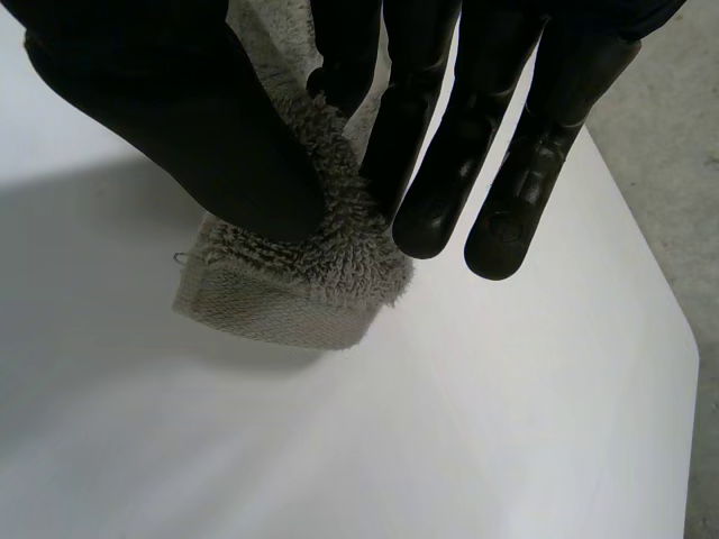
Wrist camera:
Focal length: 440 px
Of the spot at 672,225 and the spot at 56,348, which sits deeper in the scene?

The spot at 672,225.

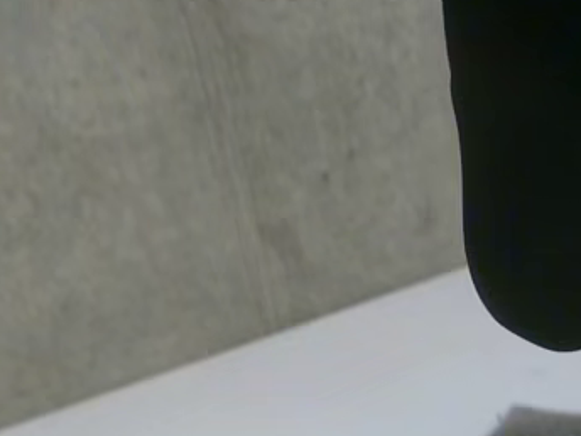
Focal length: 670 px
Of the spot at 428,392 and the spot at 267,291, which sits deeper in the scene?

The spot at 267,291.

